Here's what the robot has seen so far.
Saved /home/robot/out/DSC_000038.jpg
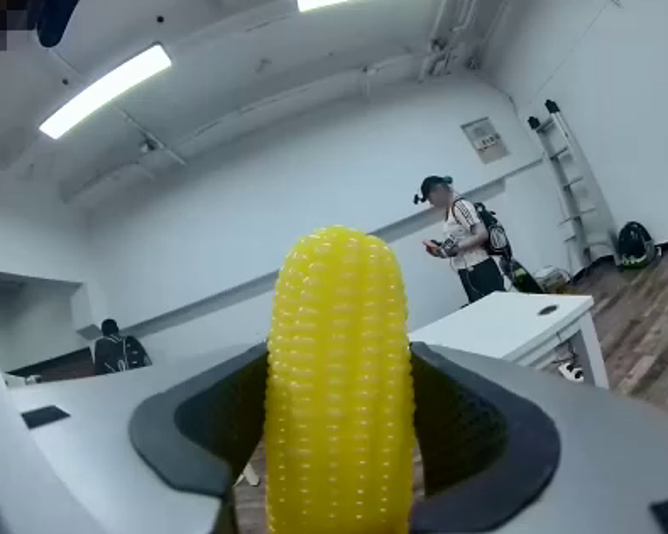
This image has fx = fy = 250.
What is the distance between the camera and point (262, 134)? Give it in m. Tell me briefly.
Point (262, 134) sits 2.5 meters from the camera.
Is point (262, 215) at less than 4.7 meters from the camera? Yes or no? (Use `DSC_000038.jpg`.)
yes
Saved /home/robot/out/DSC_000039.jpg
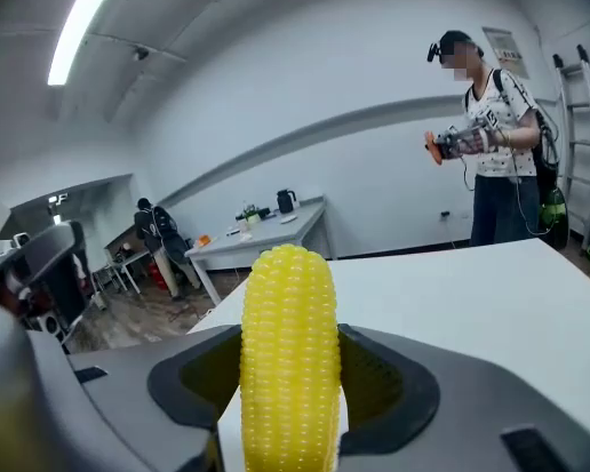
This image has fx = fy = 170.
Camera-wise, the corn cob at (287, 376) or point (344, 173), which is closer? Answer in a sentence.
For the corn cob at (287, 376) versus point (344, 173), closer to the camera is the corn cob at (287, 376).
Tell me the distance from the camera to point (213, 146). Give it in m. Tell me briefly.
Point (213, 146) has a depth from the camera of 1.7 meters.
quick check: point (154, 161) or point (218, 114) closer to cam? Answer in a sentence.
Checking point (154, 161) against point (218, 114), the one with less depth is point (218, 114).
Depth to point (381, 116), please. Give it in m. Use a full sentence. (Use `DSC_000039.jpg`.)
The distance between the camera and point (381, 116) comes out to 1.3 meters.
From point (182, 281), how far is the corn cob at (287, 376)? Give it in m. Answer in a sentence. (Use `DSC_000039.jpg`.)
The distance from point (182, 281) to the corn cob at (287, 376) is 3.1 meters.
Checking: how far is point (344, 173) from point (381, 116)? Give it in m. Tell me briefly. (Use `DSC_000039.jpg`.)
The straight-line distance between point (344, 173) and point (381, 116) is 0.6 meters.
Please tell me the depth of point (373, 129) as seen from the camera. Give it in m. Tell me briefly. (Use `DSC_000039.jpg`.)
Point (373, 129) is at a depth of 1.3 meters.
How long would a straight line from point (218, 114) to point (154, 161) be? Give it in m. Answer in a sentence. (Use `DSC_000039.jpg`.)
Point (154, 161) lies at a distance from point (218, 114) of about 1.4 meters.
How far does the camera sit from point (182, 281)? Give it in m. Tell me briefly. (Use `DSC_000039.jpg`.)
The distance from the camera to point (182, 281) is 2.4 meters.
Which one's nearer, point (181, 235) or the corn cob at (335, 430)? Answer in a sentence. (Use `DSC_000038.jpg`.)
The nearer to the camera, of point (181, 235) and the corn cob at (335, 430), is the corn cob at (335, 430).
